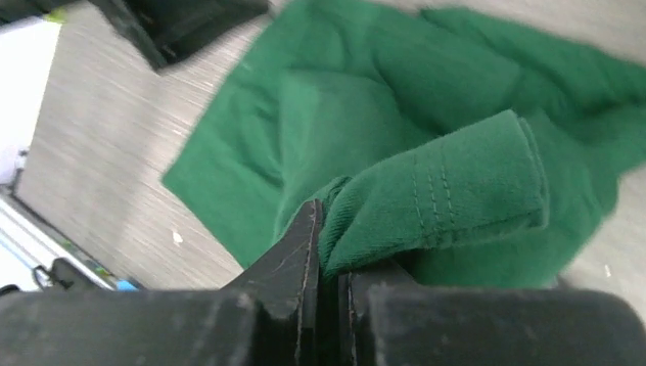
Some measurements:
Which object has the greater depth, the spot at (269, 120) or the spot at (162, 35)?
The spot at (269, 120).
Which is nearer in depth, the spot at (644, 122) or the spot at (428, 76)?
The spot at (644, 122).
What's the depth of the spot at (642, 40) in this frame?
~12.4 inches.
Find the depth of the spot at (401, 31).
~15.5 inches.
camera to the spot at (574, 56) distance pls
~13.1 inches.
